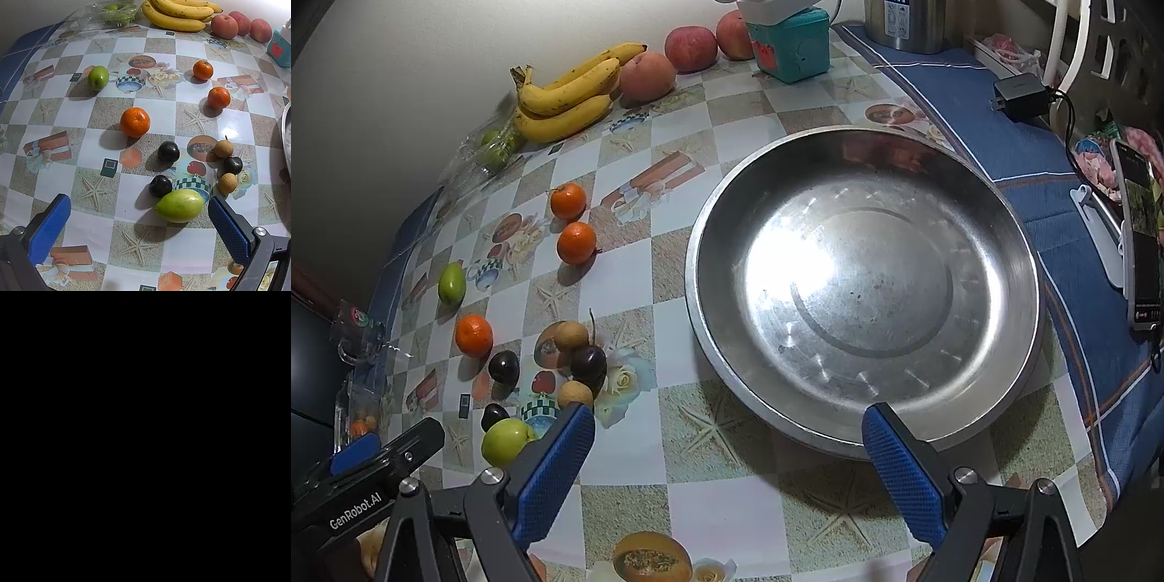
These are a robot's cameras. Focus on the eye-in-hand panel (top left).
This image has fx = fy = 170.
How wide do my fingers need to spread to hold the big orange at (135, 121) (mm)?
about 40 mm
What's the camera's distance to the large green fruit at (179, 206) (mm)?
about 163 mm
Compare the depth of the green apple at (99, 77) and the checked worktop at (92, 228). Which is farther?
the green apple
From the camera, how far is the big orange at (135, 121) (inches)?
about 8.2 in
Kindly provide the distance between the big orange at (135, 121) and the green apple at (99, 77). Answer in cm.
about 10.7 cm
